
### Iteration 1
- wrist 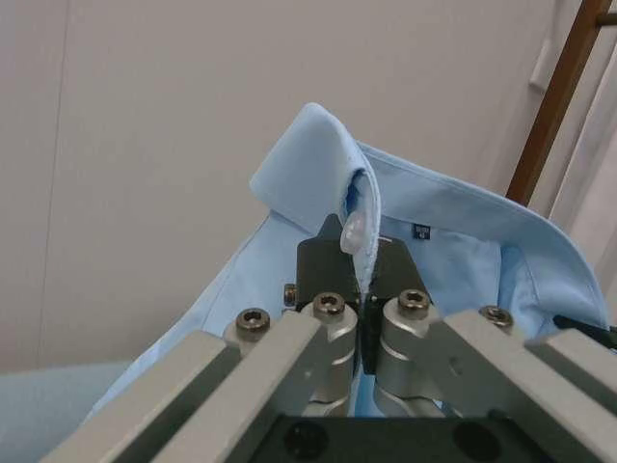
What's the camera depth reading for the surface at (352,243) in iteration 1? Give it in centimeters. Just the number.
15.4

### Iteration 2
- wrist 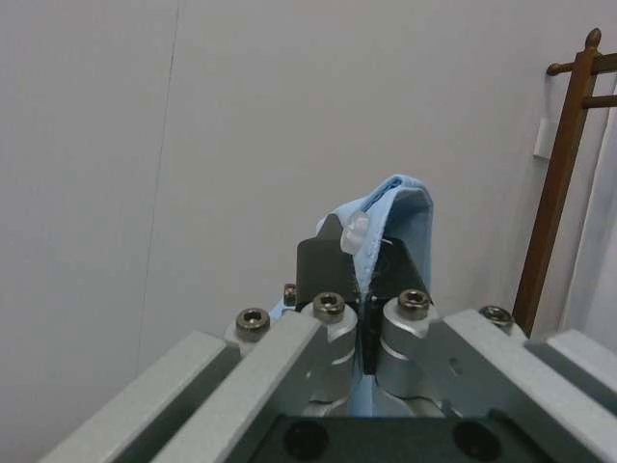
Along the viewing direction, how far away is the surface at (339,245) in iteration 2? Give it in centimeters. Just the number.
17.1

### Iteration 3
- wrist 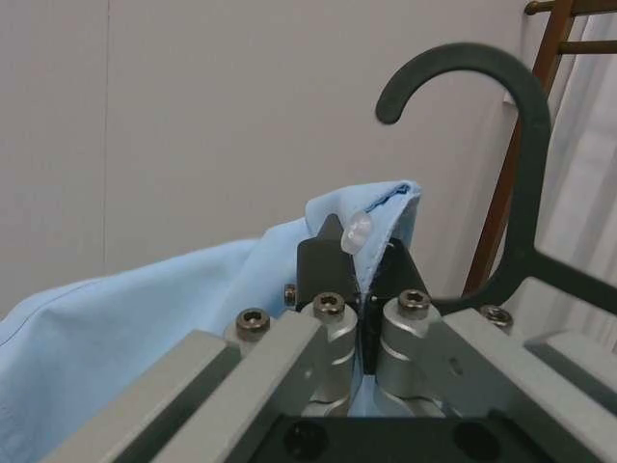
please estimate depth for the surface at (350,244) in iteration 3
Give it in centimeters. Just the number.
15.6
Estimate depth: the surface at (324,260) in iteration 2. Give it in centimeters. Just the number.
16.1
